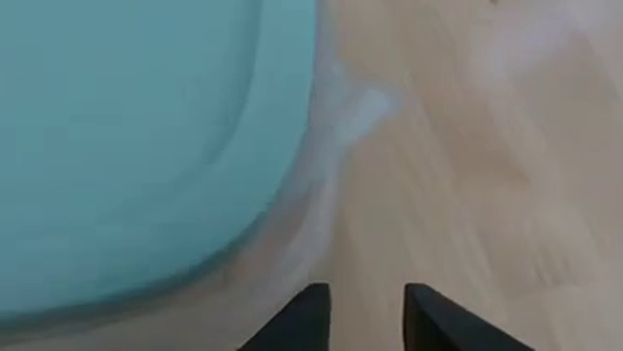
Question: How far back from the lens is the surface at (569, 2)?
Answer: 10.1 inches

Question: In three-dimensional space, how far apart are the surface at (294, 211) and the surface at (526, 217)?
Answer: 3.4 inches

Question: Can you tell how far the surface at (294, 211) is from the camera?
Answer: 7.1 inches

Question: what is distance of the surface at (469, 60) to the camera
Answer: 8.9 inches

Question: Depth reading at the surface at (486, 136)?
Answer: 8.2 inches

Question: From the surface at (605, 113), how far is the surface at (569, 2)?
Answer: 2.4 inches

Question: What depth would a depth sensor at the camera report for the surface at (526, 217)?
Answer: 7.6 inches

